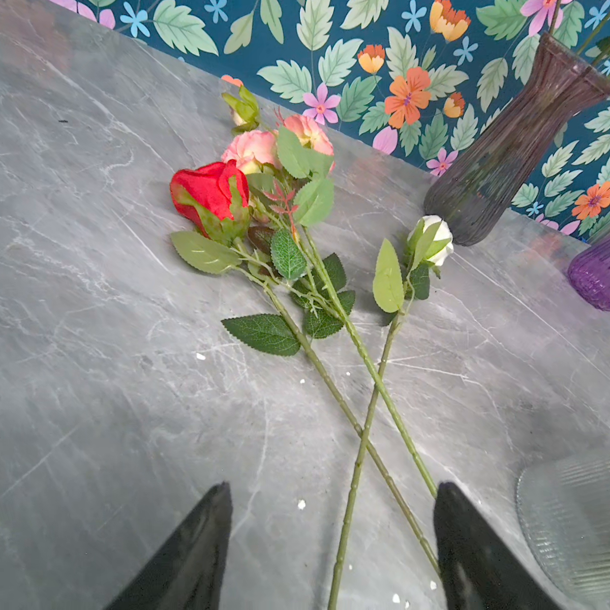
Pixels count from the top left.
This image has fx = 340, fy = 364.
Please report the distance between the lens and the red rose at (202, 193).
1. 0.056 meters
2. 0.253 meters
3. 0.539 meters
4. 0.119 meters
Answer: 2
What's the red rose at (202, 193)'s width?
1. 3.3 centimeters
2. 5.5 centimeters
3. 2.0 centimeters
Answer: 2
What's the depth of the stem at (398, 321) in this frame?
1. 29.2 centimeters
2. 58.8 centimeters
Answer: 1
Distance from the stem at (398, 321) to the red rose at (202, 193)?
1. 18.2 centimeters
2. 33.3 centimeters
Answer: 1
